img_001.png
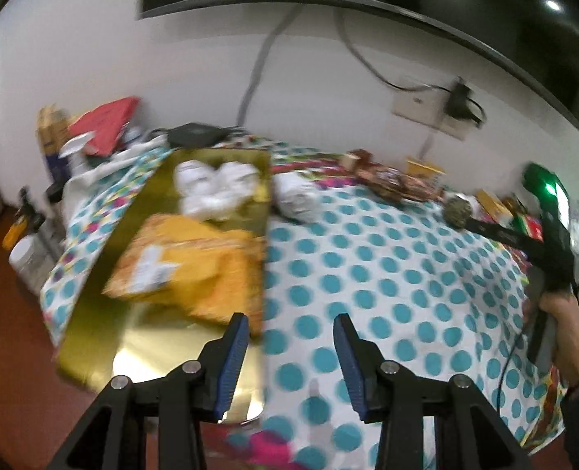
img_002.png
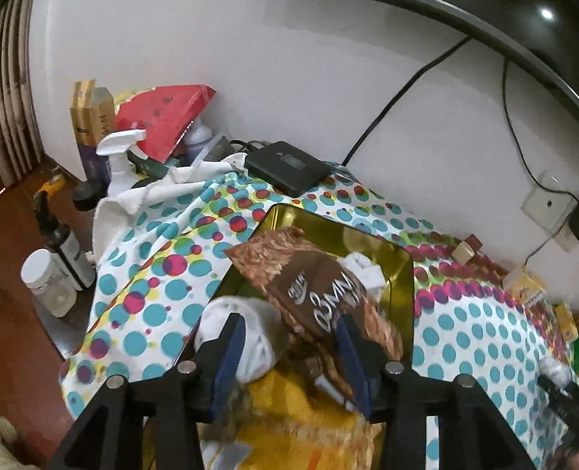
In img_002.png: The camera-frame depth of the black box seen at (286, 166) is 36.5 cm.
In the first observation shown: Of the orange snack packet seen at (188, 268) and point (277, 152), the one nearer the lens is the orange snack packet seen at (188, 268).
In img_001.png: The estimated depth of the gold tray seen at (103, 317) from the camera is 17.0 cm.
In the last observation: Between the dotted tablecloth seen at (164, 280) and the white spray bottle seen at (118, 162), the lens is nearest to the dotted tablecloth.
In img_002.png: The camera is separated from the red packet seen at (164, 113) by 36.9 cm.
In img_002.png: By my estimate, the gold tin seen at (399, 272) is 24.3 cm from the camera.
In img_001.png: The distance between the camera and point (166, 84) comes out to 45.6 cm.
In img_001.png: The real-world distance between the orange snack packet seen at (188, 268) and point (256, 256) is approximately 5.9 cm.
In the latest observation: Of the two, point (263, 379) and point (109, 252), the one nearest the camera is point (263, 379).
